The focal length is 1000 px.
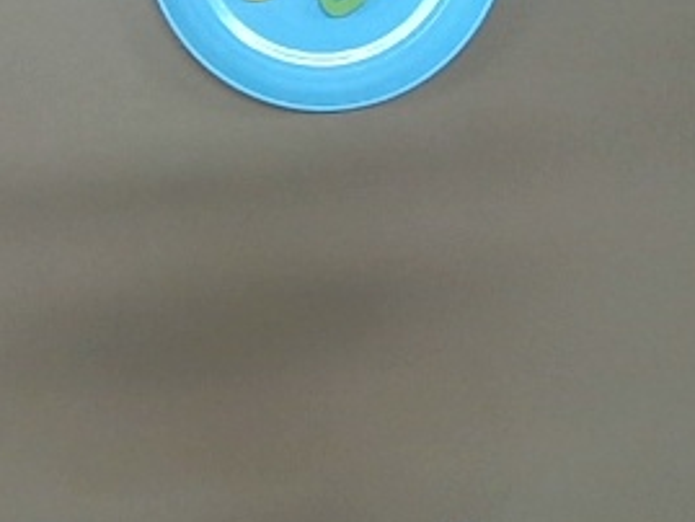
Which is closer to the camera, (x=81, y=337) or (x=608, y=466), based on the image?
(x=81, y=337)

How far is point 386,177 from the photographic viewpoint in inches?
23.49

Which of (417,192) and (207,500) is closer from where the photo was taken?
(417,192)

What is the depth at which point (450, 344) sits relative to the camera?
63.4 cm

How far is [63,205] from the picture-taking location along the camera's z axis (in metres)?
0.58

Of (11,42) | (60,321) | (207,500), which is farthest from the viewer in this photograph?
(207,500)

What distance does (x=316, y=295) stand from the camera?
0.61 meters

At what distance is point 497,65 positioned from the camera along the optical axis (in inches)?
23.04

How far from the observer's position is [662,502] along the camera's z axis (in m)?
0.69

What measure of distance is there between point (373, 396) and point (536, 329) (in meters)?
0.11

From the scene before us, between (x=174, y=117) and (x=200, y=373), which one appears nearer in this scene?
(x=174, y=117)

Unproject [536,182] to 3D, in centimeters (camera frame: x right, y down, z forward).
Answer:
(10.9, -4.8, 60.9)

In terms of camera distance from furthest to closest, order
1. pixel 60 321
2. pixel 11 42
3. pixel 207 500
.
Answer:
pixel 207 500, pixel 60 321, pixel 11 42

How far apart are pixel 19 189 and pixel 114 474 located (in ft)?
0.63

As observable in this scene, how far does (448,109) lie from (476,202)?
5.9cm

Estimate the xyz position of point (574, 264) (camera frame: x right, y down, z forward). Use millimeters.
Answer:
(134, 1, 628)

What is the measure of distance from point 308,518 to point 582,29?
34.5 centimetres

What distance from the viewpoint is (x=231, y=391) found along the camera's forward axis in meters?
0.63

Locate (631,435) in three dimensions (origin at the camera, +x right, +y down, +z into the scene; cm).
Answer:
(17.5, 10.7, 66.7)

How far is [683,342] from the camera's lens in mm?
652

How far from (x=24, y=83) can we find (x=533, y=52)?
0.29 m

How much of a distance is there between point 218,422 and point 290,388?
5.0cm

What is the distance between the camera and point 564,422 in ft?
2.16
